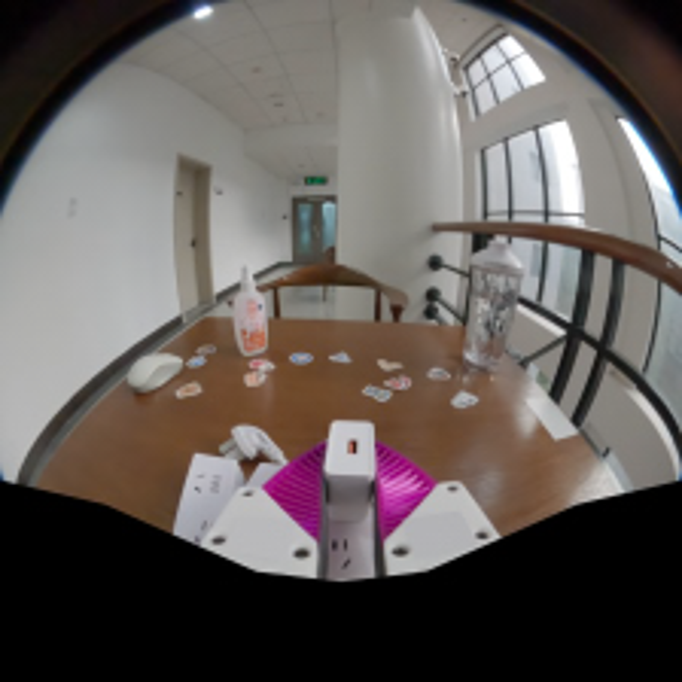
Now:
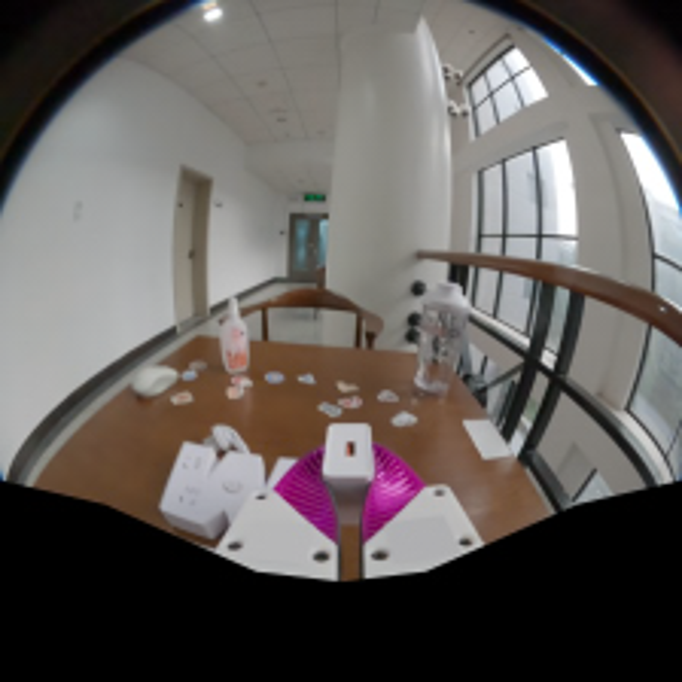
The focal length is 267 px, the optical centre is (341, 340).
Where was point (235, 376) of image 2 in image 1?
[253, 359]
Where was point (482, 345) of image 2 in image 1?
hidden
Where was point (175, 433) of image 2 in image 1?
[182, 432]
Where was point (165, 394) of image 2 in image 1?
[168, 386]
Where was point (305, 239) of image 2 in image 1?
[309, 222]
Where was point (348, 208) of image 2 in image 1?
[358, 182]
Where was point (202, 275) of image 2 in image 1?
[206, 263]
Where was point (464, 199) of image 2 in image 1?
[468, 177]
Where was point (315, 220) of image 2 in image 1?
[317, 203]
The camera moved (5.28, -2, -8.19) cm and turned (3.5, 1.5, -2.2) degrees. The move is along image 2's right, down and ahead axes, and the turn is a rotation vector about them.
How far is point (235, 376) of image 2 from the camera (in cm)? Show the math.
In image 1: (253, 359)
Lens distortion: small
With the camera's turn undone = (253, 359) rotated by (-3.5, -1.5, 2.2) degrees = (244, 372)
Shift in x = 244 - 235 = 9 px, too small to triangulate
Depth by eye ≈ 50.5 cm
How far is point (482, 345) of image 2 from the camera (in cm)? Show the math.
In image 1: hidden, so can't triangulate
Depth by eye ≈ 451.0 cm
